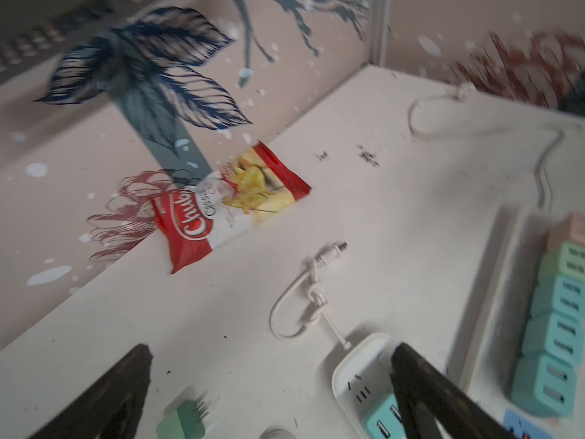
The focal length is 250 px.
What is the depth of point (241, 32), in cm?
48.3
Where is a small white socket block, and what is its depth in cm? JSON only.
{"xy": [353, 375], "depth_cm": 28.5}
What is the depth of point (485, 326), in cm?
28.2
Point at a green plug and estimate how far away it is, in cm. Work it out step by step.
Location: (182, 418)
Endpoints: (163, 419), (202, 419)
Size in pixels = 202 - 163 = 39 px
Real size: about 4.8 cm
Depth = focal length * real size / size in pixels = 250 * 4.8 / 39 = 30.8 cm
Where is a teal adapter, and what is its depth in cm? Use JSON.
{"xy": [381, 418], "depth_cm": 22.4}
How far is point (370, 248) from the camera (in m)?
0.398
